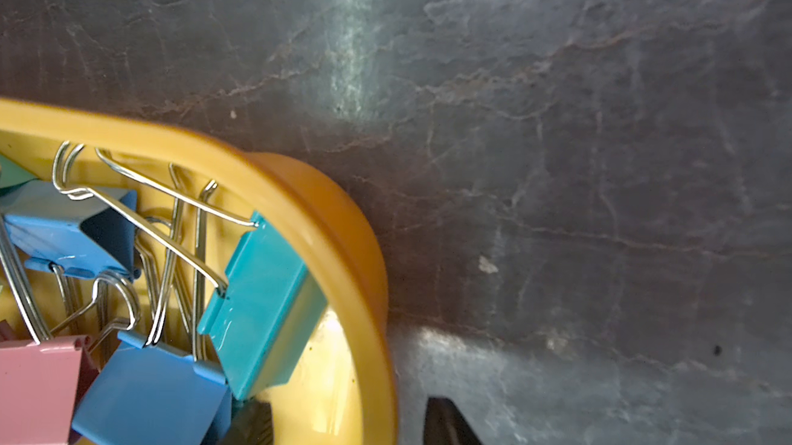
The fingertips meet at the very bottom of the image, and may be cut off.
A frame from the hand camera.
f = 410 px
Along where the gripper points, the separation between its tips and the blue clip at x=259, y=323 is twenty-five millimetres.
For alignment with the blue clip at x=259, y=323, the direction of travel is left.
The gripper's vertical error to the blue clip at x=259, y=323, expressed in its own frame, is six millimetres up.
